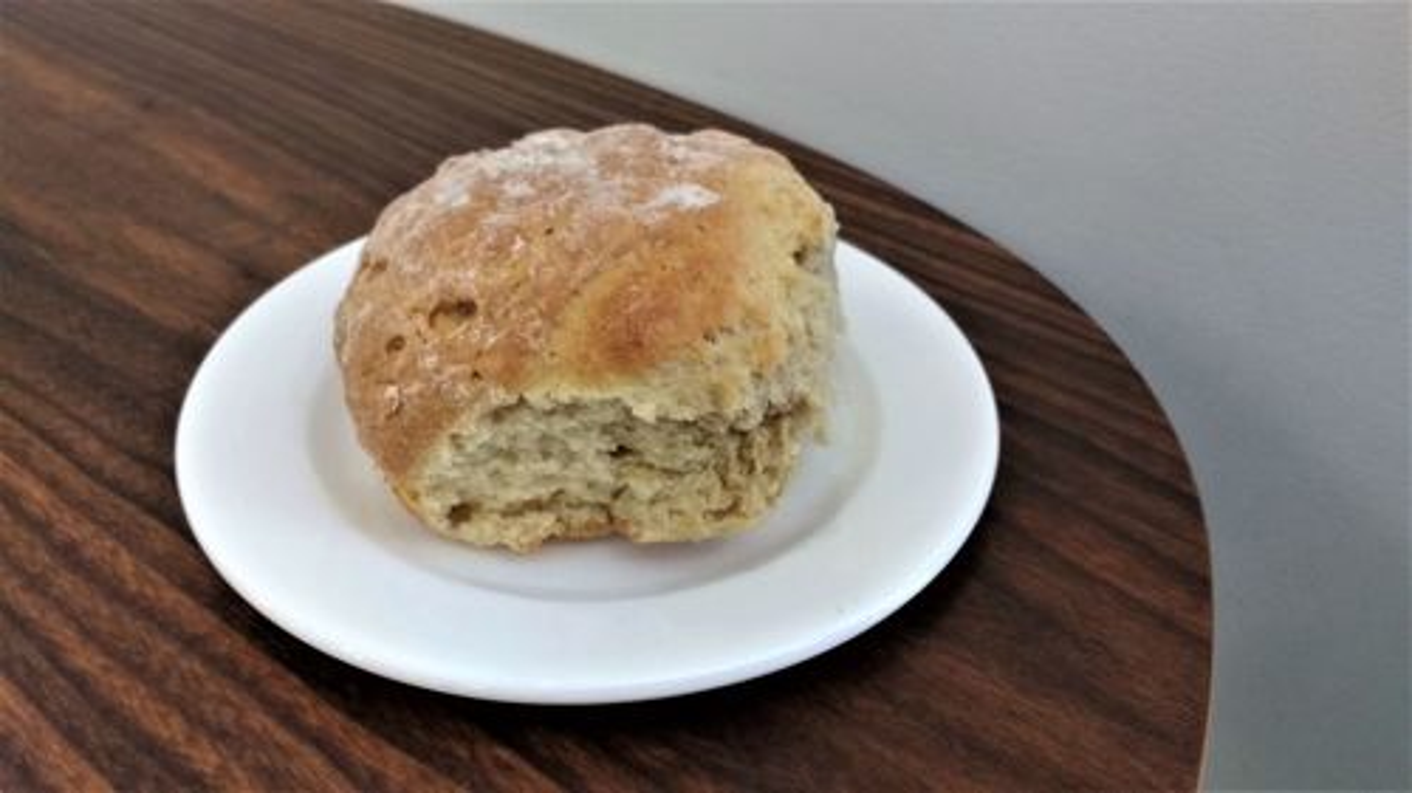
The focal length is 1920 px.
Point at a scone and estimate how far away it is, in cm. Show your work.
Location: (591, 340)
Opposite edges: (348, 390), (834, 283)
Size in pixels = √((834 - 348)² + (390 - 283)²) = 498 px
Real size ≈ 10.0 cm
Depth = focal length × real size / size in pixels = 1920 × 10.0 / 498 = 38.6 cm
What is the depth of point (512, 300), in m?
0.382
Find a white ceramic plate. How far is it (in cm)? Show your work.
Location: (583, 591)
Opposite edges: (193, 523), (978, 512)
Size in pixels = √((978 - 193)² + (523 - 512)²) = 785 px
Real size ≈ 15.8 cm
Depth = focal length × real size / size in pixels = 1920 × 15.8 / 785 = 38.6 cm
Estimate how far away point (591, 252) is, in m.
0.384
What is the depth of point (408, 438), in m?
0.383
